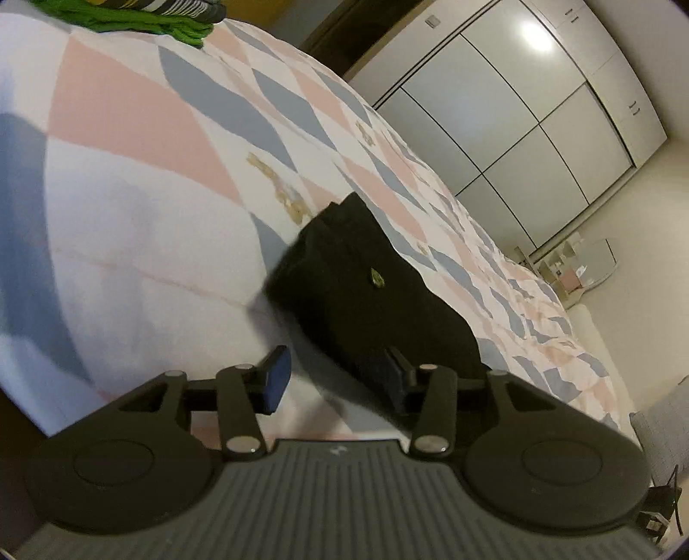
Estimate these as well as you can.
What distance is the low shelf at [572, 267] from the camera at in cm? Leave out the unit. -> 184.1
If you measured from the camera, would point [509, 70] or the patchwork bedspread at [142, 181] be closer? -> patchwork bedspread at [142, 181]
Does point [129, 377] lie beyond 7 cm of the camera? Reply YES or NO. -> YES.
100 cm: is point [563, 268] farther than that from the camera? Reply YES or NO. -> YES.
I want the depth gap: how far behind point [151, 344] is point [420, 185] in cm? Leave out the unit. -> 75.8
Farther one, point [179, 85] or point [492, 336]? -> point [492, 336]
What's the length of the vector from the patchwork bedspread at [142, 181] to point [179, 85] in cm? Leave out the unit. -> 15.9
